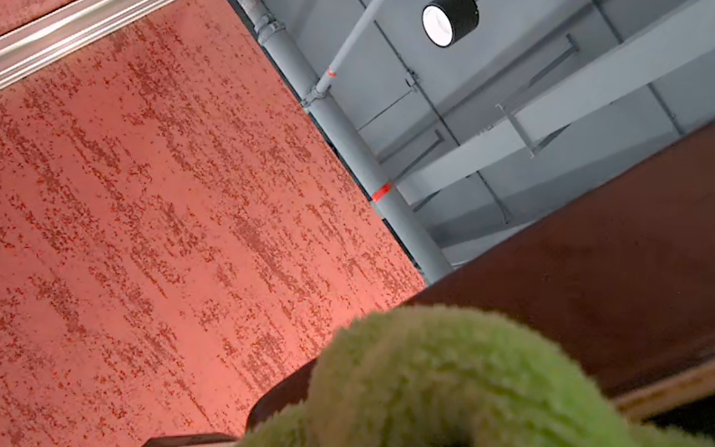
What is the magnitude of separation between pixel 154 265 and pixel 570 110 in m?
2.053

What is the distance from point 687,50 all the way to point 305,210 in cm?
163.2

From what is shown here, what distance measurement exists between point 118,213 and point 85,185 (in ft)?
0.144

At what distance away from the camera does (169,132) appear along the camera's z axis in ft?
2.237

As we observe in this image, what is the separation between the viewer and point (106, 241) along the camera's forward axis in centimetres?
64.6

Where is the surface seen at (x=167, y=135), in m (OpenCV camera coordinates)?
(-0.222, -0.100, 0.680)

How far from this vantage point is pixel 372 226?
2.459 ft

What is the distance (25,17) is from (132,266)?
0.883 ft

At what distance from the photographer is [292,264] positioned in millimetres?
709

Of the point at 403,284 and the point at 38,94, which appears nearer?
the point at 38,94

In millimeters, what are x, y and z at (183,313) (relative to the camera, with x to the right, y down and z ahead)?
(-193, 92, 660)

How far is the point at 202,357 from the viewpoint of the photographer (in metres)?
0.660

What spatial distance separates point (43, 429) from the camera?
0.604m

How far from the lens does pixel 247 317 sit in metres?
0.682

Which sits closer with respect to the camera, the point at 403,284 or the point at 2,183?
the point at 2,183

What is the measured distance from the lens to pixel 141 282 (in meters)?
0.651

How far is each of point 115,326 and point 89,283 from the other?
0.167 ft

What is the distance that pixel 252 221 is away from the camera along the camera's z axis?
2.294ft

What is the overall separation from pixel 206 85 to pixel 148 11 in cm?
10.6

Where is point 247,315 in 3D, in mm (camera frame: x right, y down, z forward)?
(-126, 98, 683)
